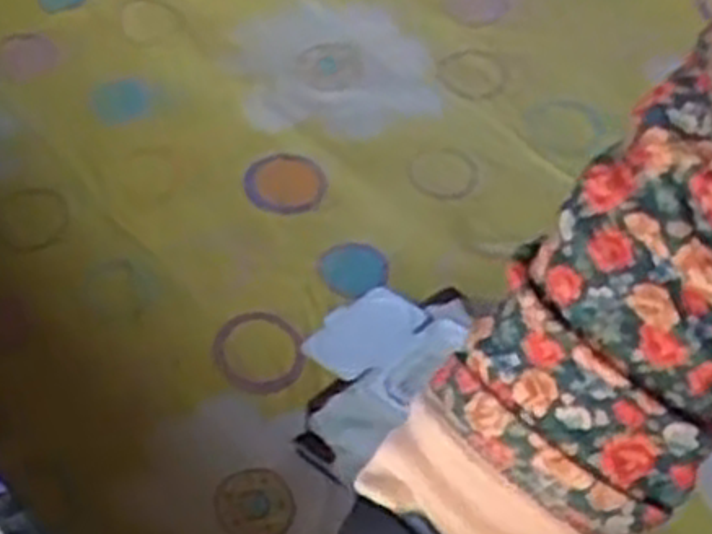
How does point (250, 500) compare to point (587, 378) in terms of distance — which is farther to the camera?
point (250, 500)

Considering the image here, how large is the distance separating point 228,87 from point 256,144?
90 millimetres

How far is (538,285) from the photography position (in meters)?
0.366

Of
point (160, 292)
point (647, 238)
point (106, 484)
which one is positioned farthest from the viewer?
point (160, 292)

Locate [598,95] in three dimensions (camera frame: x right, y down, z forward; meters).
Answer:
(0.212, -0.150, 1.109)

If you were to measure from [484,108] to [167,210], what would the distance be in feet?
1.015

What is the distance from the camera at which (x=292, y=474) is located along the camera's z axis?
0.873 meters

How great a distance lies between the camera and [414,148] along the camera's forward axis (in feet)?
3.621

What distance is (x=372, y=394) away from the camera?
2.728ft

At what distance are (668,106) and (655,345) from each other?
0.220 feet

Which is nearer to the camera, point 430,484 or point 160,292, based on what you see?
point 430,484

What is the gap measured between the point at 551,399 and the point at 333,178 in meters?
0.740

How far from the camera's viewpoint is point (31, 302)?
964mm

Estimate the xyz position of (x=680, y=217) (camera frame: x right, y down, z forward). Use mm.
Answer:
(86, -12, 335)

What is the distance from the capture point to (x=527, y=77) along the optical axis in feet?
3.717

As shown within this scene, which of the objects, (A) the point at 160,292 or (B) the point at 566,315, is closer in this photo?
(B) the point at 566,315

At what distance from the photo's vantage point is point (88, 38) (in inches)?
47.67

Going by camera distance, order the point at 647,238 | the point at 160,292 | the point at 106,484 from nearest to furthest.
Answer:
the point at 647,238 → the point at 106,484 → the point at 160,292

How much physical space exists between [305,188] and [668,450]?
2.430 feet

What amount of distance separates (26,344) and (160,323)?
11.3 cm

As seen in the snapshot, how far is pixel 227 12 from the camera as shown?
1225mm

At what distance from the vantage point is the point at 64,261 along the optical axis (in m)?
0.999

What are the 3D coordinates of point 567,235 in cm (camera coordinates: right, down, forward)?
(6.1, -0.8, 36.0)
